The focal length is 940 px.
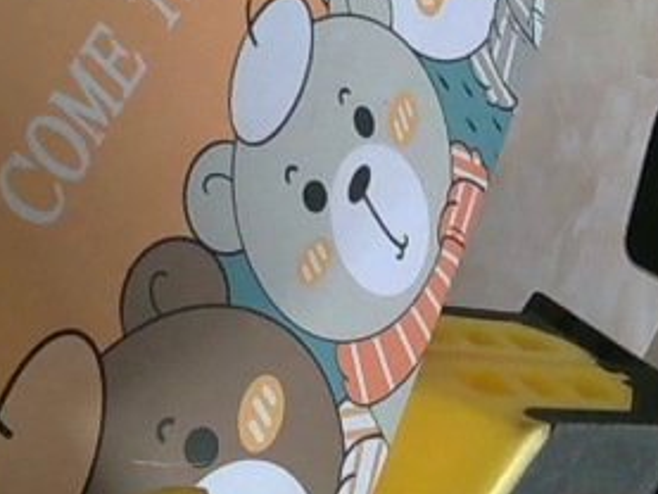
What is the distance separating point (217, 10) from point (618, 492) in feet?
0.371

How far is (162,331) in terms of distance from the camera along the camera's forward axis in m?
0.100

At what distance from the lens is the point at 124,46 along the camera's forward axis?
0.307ft

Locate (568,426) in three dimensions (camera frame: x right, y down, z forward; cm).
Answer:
(4.0, 2.9, 15.4)

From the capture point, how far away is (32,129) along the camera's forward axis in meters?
0.086

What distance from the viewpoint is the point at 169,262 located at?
0.329ft

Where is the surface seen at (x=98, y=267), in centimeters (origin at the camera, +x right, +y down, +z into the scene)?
(-2.2, 0.2, 9.3)

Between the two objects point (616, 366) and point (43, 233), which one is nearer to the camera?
point (43, 233)

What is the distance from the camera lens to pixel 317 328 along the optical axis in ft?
0.393

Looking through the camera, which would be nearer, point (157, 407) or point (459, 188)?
point (157, 407)

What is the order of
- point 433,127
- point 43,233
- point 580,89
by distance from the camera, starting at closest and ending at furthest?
point 43,233 → point 433,127 → point 580,89

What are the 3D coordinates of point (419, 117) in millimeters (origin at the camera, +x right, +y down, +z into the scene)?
(13, -19, 134)

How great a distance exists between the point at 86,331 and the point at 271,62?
3.8 centimetres

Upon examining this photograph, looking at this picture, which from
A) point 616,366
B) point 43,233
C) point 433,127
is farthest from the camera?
point 616,366

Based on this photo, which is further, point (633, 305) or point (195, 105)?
point (633, 305)

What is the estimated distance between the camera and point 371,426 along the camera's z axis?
0.430 feet

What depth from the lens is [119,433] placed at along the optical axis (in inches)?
3.80

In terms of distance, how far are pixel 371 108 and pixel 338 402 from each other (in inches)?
1.55

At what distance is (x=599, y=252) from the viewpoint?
0.359 m

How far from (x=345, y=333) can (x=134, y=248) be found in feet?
0.123

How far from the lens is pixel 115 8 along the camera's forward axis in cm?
9.2
